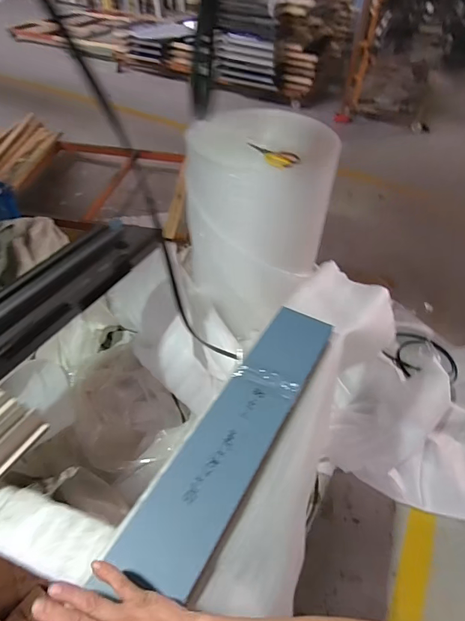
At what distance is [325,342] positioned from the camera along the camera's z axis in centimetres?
80.6

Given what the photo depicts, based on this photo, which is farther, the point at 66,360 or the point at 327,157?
the point at 66,360

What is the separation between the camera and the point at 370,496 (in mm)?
1501

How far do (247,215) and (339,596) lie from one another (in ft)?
4.217

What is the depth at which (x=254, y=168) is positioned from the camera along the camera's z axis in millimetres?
1225

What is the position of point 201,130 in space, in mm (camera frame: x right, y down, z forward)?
(-110, -637, 1381)

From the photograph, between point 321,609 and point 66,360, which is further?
point 66,360

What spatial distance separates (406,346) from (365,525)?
3.084 ft

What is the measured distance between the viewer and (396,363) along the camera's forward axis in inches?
73.92

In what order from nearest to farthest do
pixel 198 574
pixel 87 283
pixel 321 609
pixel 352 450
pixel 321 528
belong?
pixel 198 574 → pixel 87 283 → pixel 321 609 → pixel 321 528 → pixel 352 450

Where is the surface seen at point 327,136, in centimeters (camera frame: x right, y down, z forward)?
(31.2, -57.2, 128.8)

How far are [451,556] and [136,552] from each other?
133.4 cm

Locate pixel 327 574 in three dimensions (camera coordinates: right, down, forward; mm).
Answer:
(319, 891, 1316)

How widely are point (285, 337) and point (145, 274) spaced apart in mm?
936

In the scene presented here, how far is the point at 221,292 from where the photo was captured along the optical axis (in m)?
1.607

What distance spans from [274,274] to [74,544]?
1091 millimetres

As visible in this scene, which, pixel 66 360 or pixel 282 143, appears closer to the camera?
pixel 282 143

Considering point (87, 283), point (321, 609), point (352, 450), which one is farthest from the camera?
point (352, 450)

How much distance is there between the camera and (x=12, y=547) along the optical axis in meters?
0.605

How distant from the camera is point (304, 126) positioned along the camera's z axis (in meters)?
1.326

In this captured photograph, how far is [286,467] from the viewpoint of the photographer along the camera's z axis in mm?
664

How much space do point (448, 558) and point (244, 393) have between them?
122.1 cm

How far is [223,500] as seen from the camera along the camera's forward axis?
576 mm
